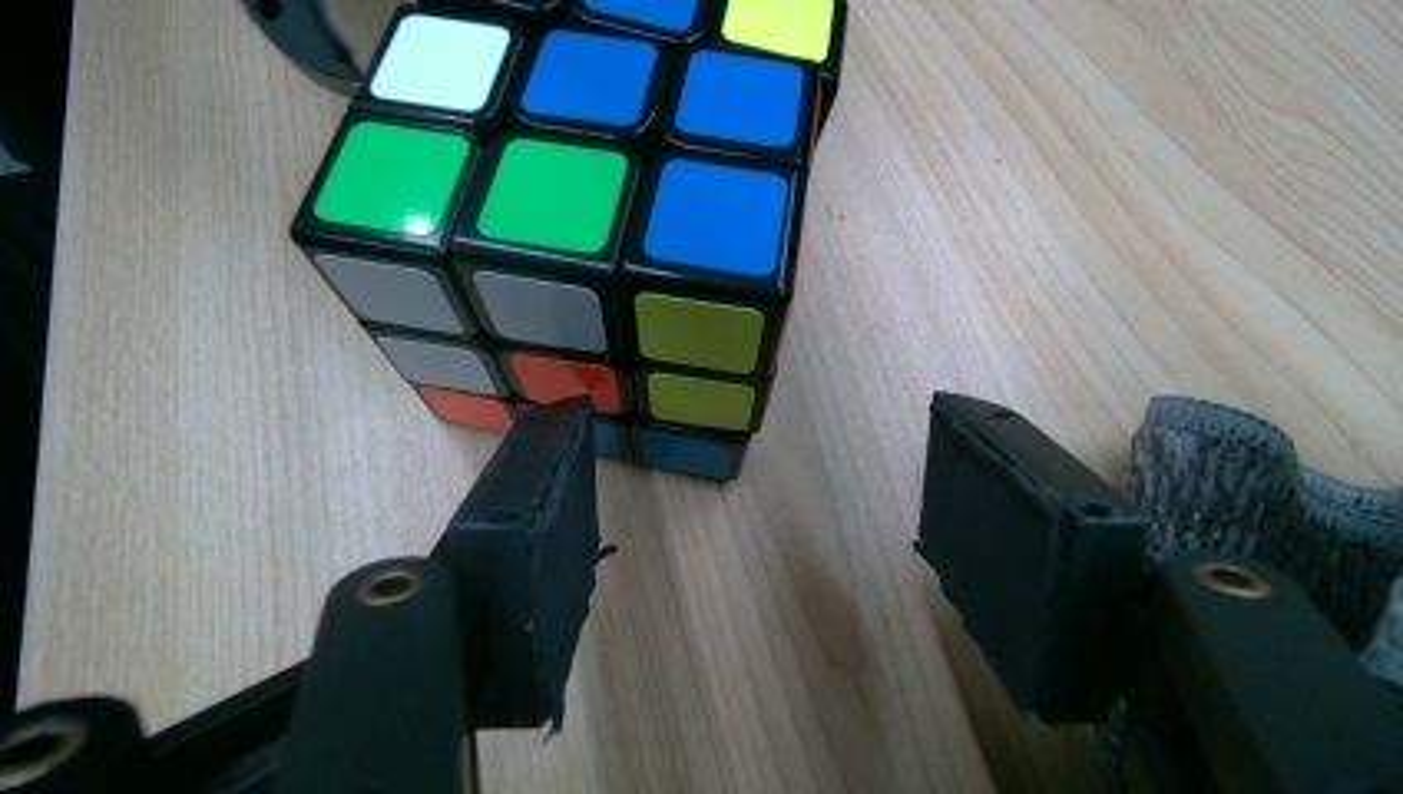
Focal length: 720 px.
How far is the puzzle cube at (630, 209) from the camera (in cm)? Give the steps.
Physical size ≈ 4.7 cm
Endpoints: (333, 146), (799, 245)
Size in pixels = √((799 - 333)² + (245 - 146)²) = 476 px
Depth = focal length × physical size / size in pixels = 720 × 4.7 / 476 = 7.1 cm
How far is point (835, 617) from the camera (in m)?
0.120
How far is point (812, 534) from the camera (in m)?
0.125
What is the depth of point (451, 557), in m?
0.063
